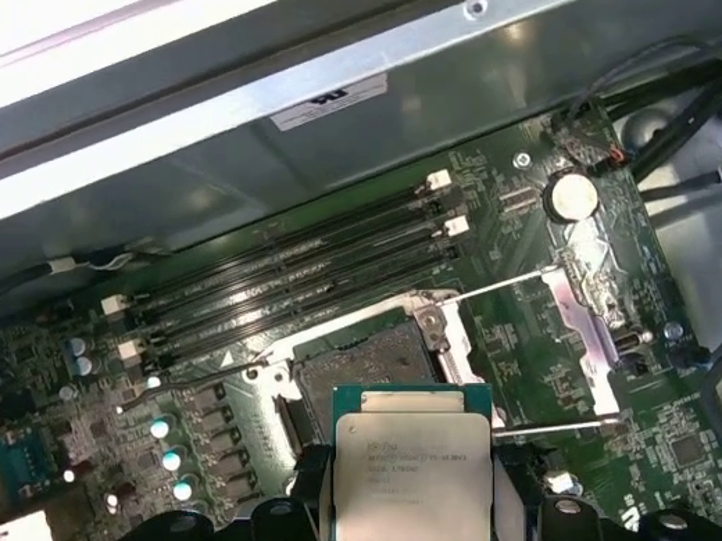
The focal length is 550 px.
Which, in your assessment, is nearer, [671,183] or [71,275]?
[71,275]

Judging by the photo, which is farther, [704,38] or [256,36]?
[704,38]

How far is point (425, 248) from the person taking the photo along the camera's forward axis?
9.65 inches

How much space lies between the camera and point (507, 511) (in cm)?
12.8

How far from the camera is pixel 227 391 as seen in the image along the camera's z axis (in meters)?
0.251

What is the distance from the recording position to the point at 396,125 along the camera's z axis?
0.185 meters

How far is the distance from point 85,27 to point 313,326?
18.7cm

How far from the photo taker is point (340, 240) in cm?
24.6

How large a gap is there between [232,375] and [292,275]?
0.052m

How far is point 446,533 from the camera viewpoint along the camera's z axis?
15.0cm

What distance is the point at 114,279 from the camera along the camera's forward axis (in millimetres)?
254

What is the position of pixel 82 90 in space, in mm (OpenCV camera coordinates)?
(-50, -32, 99)

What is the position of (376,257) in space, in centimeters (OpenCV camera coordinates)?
(0.7, -0.6, 24.4)

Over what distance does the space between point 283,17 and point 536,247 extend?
17.7 cm

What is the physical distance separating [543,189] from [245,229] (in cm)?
13.6

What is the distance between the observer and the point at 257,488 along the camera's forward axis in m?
0.249

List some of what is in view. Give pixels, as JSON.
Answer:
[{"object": "cpu cover", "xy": [582, 325]}]

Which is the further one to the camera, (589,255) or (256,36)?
(589,255)
